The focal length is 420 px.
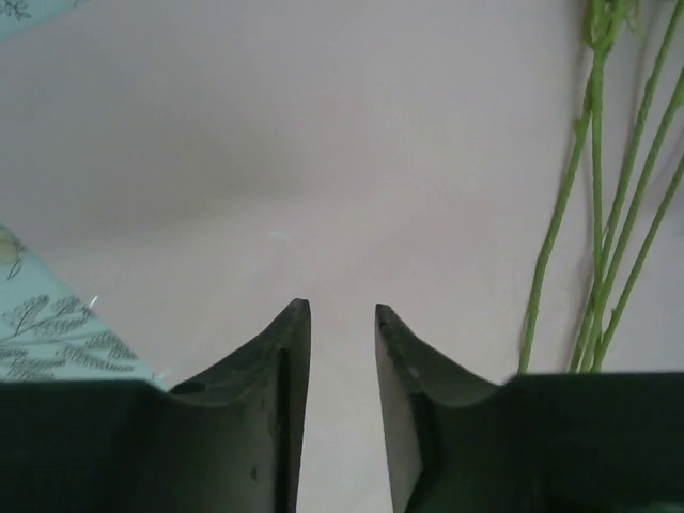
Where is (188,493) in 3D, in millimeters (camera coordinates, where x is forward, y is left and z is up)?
(47, 17, -27)

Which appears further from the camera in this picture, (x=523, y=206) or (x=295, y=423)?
(x=523, y=206)

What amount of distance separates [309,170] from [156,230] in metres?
0.073

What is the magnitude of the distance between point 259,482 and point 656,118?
0.365 m

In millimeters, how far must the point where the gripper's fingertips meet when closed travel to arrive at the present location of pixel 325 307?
64

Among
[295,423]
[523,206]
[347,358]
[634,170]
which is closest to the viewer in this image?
[295,423]

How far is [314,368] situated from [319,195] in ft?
0.288

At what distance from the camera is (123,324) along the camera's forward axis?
6.85 inches

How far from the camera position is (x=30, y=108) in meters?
0.151

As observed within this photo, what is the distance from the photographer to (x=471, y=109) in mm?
233

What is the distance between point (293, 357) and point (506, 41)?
0.225m

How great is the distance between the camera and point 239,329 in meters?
0.195

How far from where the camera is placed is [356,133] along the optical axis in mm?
206

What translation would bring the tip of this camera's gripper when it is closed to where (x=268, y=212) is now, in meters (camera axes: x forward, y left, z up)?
(0.044, 0.033, 0.040)

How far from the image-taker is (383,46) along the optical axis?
0.206 metres

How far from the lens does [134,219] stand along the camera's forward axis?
0.558 feet

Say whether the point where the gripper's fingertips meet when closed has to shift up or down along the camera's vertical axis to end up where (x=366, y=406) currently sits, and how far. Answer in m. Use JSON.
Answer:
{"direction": "down", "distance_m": 0.064}

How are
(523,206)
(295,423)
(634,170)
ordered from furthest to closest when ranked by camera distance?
(634,170) > (523,206) > (295,423)

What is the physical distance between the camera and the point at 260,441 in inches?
2.65

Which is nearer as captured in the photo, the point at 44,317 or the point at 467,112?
the point at 44,317

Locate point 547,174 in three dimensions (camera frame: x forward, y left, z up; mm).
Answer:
(265, -134, 53)

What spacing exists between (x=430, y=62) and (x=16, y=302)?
0.711 feet

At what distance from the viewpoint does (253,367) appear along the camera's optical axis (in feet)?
0.285

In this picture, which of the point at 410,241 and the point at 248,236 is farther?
the point at 410,241

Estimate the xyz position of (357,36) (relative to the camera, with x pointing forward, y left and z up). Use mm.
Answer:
(199, -9, 106)

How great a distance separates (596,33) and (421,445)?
0.966 feet

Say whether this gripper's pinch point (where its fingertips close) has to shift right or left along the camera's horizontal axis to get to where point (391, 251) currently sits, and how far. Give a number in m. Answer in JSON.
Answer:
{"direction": "right", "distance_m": 0.027}
